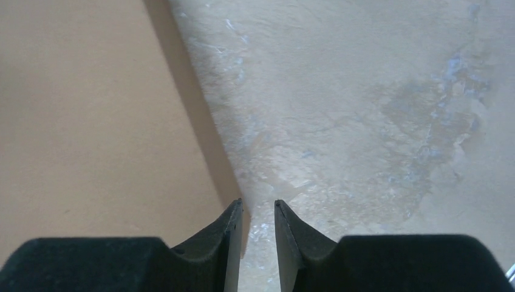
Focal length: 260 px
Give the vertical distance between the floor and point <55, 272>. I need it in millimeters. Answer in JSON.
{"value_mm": 197}
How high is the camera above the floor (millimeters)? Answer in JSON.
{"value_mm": 228}
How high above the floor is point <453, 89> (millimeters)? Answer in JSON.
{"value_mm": 0}
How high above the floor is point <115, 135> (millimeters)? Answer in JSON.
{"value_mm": 64}
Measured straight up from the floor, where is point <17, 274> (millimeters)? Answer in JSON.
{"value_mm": 197}
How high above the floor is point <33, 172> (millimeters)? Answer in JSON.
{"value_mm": 64}
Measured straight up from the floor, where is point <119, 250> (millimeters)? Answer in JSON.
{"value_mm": 194}
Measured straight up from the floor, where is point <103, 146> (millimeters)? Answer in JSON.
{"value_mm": 64}
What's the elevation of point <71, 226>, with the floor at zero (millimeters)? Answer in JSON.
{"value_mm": 63}
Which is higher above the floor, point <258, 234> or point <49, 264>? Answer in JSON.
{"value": "point <49, 264>"}
